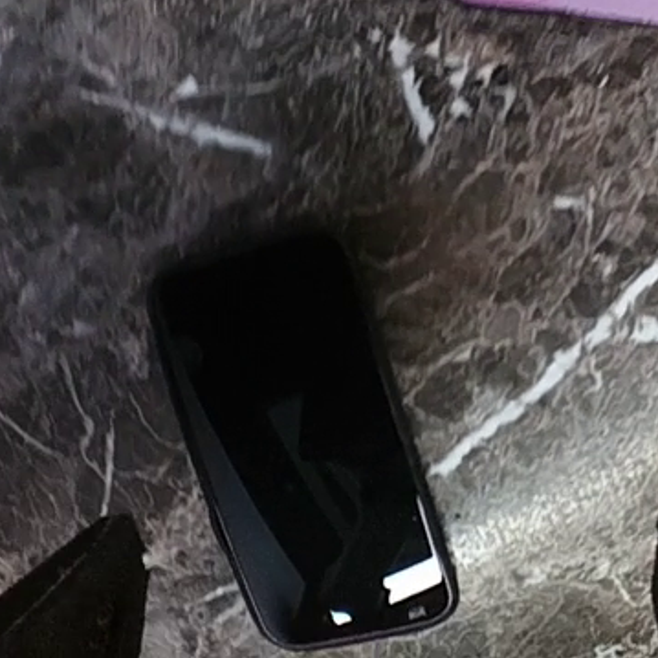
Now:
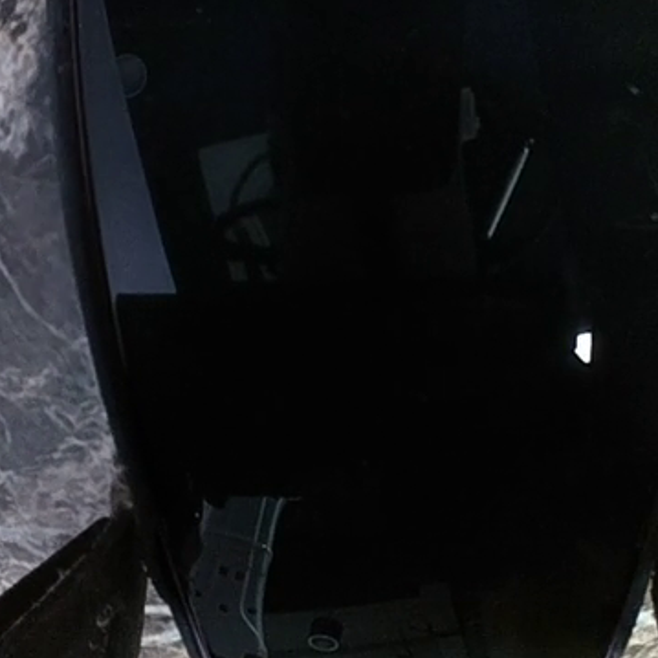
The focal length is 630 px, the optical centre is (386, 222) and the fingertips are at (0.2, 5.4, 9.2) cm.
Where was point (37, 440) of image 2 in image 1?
[164, 498]
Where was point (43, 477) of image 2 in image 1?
[168, 517]
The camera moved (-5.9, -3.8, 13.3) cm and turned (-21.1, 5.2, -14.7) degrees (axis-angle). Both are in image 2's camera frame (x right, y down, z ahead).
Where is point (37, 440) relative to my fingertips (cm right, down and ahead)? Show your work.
In image 1: (164, 498)
Lens distortion: too large to triangulate
Depth ≈ 8.7 cm
Right of the camera ≈ -5.7 cm
Down from the camera ≈ 3.5 cm
Offset = (right, down, depth) - fingertips = (-5.7, 3.5, 8.7) - (0.2, 5.4, 9.2) = (-5.9, -1.9, -0.5) cm
Between the fingers? no
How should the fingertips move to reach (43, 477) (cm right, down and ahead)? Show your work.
In image 1: (168, 517)
Lens distortion: too large to triangulate
Depth ≈ 9.0 cm
Right of the camera ≈ -5.8 cm
Down from the camera ≈ 4.3 cm
Offset = (right, down, depth) - fingertips = (-5.8, 4.3, 9.0) - (0.2, 5.4, 9.2) = (-6.0, -1.1, -0.2) cm
Between the fingers? no
